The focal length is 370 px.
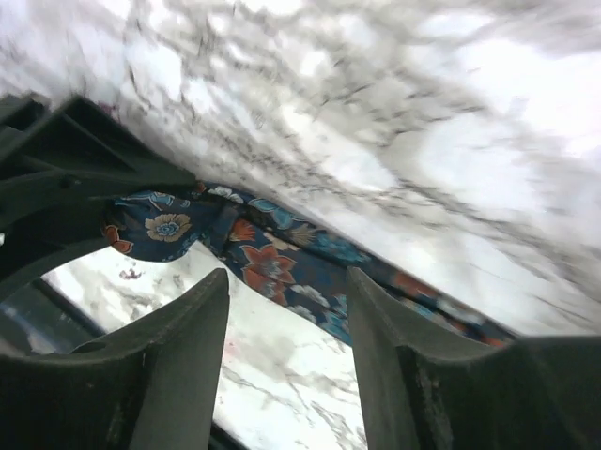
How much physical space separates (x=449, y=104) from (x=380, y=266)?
0.325 feet

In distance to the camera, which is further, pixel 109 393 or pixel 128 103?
pixel 128 103

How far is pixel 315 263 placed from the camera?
231 millimetres

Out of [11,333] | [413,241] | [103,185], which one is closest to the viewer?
[103,185]

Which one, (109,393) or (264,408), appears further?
(264,408)

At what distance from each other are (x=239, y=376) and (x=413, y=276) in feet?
0.605

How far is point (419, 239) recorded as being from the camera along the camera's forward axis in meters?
0.213

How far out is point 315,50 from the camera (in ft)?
0.622

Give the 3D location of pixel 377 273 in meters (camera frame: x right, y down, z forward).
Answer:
(0.045, 0.028, 0.226)

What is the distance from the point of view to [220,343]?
0.127 m

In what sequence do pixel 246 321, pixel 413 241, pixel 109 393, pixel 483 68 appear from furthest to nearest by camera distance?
pixel 246 321
pixel 413 241
pixel 483 68
pixel 109 393

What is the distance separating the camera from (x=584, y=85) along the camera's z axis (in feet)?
0.520

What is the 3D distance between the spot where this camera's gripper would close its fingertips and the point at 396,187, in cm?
9.1

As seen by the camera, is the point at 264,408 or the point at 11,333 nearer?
the point at 264,408

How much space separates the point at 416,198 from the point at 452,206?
0.019 metres

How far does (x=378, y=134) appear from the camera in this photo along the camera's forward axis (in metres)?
0.196

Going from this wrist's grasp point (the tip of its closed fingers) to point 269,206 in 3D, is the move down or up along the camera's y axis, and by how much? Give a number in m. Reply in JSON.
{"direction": "up", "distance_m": 0.032}

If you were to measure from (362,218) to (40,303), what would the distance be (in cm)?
35.9

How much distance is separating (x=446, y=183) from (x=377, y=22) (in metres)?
0.087

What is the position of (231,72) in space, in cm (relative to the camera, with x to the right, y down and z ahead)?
(-4.1, -8.8, 20.9)

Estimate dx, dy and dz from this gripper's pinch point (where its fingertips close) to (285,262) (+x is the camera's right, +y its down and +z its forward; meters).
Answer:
(-0.005, 0.003, 0.087)

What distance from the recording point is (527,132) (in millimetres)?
173

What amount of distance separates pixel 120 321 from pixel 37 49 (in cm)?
23.2

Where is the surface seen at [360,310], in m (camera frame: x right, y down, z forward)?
(0.018, 0.026, 0.116)

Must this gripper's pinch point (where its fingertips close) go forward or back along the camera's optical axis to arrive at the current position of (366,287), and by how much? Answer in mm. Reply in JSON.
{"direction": "back", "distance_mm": 33}

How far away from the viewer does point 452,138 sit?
18.5cm

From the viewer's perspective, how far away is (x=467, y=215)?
0.198m
